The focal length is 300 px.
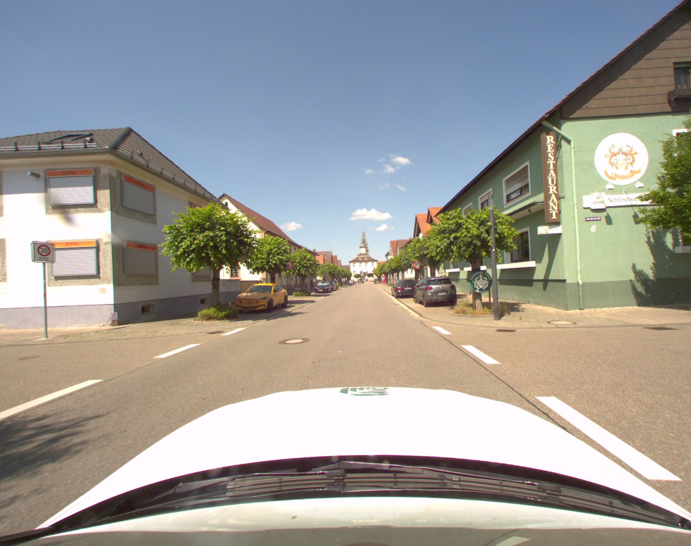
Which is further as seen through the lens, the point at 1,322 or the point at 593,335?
the point at 1,322

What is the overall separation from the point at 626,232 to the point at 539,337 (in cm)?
771

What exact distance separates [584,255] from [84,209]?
19852 millimetres

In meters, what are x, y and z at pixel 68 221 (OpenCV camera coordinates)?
(-11.16, -2.05, 12.62)

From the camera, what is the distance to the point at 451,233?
12.0 meters

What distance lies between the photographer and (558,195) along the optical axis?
1102 centimetres

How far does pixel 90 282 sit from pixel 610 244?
67.5ft

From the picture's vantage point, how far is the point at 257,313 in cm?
1662

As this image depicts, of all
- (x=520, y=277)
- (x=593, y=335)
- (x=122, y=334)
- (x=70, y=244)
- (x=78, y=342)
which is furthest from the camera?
(x=520, y=277)

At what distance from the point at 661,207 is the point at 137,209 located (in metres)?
19.9

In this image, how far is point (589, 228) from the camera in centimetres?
1096

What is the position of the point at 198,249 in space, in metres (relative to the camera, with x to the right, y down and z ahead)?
(-5.94, -0.95, 12.41)

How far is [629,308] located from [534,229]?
462 cm

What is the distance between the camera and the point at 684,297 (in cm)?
1068

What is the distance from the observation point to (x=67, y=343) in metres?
9.50

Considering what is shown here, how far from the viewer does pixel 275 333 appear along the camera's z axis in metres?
9.14

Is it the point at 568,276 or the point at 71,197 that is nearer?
the point at 568,276

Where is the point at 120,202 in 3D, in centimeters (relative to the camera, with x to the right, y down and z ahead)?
(-937, -291, 1298)

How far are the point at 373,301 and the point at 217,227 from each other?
1211 centimetres

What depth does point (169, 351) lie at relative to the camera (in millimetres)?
7383

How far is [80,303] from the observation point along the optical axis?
12572 millimetres

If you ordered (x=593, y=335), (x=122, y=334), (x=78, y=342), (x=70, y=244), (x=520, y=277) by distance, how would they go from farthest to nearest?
1. (x=520, y=277)
2. (x=70, y=244)
3. (x=122, y=334)
4. (x=78, y=342)
5. (x=593, y=335)
